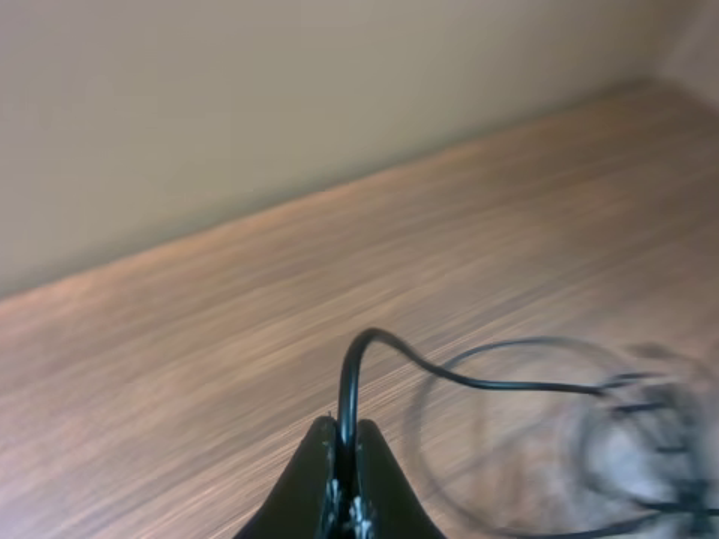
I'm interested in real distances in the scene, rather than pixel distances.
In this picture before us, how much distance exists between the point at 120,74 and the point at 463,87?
1.277 ft

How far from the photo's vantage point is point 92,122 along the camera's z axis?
0.383 m

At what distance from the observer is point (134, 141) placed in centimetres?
41.4

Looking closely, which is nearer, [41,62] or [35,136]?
[41,62]

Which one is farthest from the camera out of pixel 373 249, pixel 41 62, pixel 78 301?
pixel 373 249

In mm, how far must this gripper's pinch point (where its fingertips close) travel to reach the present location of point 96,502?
336

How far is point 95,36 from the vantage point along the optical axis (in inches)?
13.44

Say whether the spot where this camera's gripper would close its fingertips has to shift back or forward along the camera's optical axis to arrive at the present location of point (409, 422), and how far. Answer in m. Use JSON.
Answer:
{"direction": "forward", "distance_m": 0.307}

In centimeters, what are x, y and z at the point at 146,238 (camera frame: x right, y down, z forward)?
(-22.0, -3.2, 49.5)

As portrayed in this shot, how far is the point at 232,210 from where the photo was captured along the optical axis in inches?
20.97

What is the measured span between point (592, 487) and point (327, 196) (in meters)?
0.382

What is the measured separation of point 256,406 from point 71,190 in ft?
0.808

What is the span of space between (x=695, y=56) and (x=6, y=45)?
0.928m

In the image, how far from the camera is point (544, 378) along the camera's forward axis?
1.442 ft

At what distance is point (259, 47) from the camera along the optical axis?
41.5 centimetres

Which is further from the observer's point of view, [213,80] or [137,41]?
[213,80]

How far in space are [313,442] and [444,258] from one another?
452 mm

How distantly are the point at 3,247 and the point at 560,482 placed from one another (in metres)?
0.508

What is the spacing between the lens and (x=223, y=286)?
1.539 ft

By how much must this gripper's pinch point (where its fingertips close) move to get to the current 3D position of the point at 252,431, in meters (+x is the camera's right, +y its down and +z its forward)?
(-0.082, 0.096, 0.289)

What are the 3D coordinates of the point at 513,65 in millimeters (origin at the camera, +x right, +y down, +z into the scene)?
(193, -258, 613)

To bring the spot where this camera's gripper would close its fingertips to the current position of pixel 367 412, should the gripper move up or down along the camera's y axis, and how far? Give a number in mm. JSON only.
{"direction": "down", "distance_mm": 85}

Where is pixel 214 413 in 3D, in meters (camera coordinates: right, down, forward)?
(-0.117, 0.117, 0.391)

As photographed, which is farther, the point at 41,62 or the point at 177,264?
the point at 177,264

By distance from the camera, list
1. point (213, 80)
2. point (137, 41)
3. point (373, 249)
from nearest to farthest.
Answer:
point (137, 41) → point (213, 80) → point (373, 249)

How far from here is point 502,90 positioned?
0.639 m

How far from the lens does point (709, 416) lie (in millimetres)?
431
